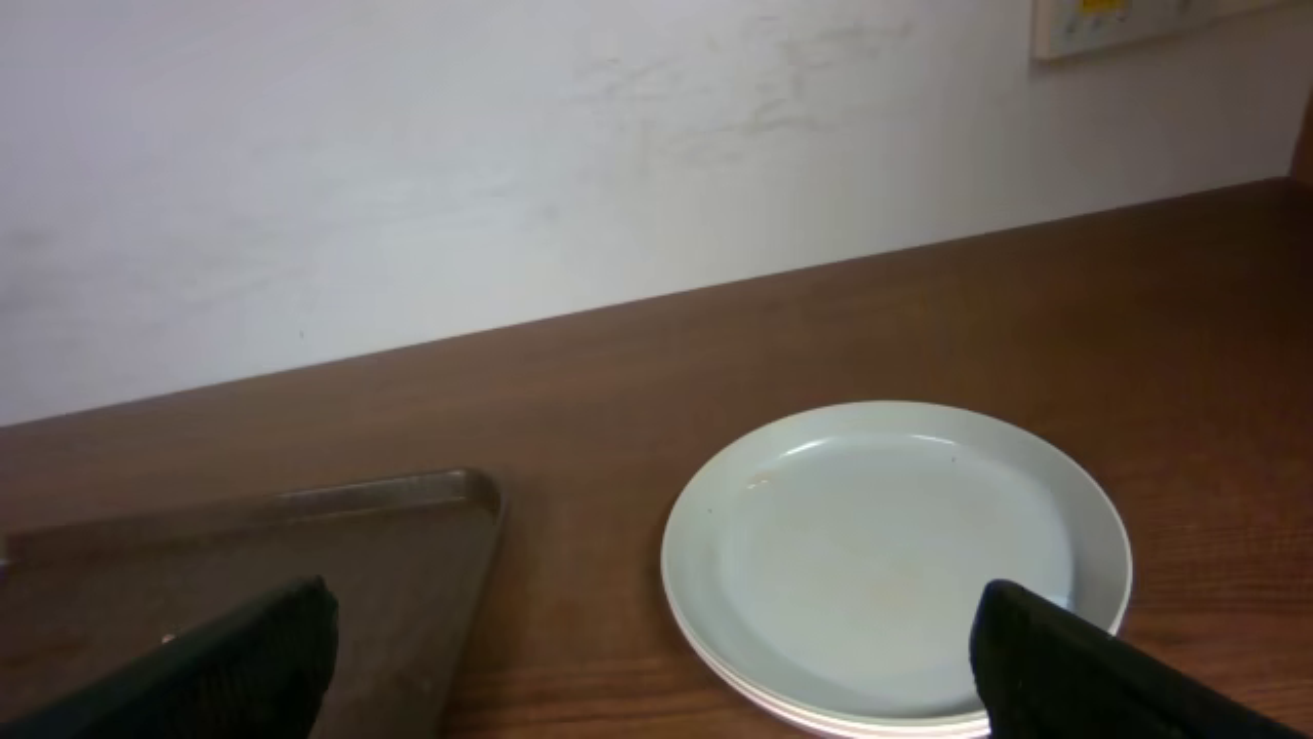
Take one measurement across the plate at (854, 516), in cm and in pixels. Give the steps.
Real size: about 18.0 cm
Opposite edges: (663, 569), (1129, 569)
Size in the image = 1129 - 663 = 466 px
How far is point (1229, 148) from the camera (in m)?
0.564
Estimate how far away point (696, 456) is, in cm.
40.0
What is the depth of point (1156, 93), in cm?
54.1
